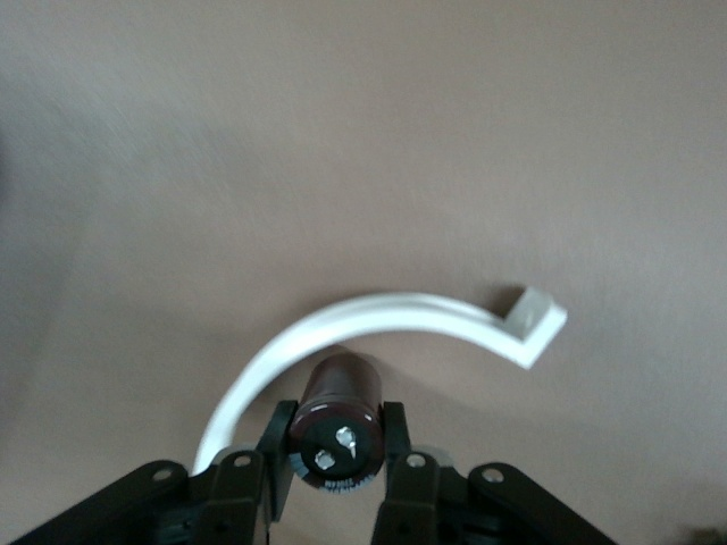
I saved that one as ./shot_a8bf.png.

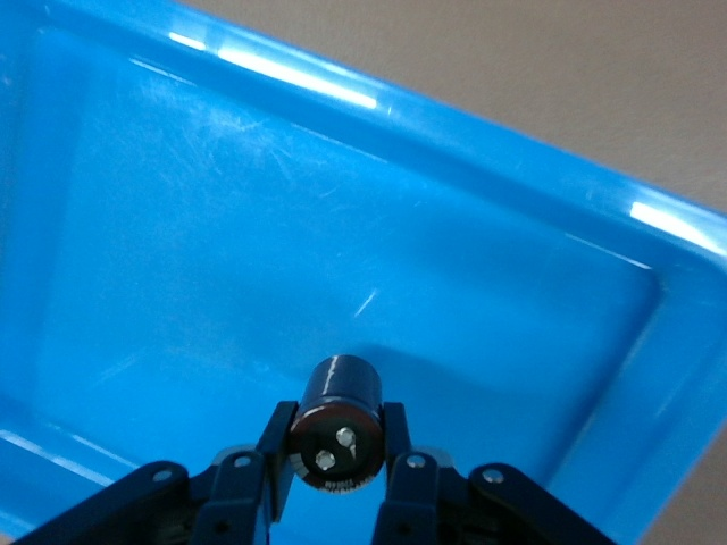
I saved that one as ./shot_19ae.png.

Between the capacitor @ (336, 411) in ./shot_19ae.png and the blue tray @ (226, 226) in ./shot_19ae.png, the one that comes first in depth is the capacitor.
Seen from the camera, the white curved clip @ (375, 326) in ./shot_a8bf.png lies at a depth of 164 mm.
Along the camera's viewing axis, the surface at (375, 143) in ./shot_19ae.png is 171 mm out.
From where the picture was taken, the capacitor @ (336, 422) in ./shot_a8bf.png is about 133 mm away.
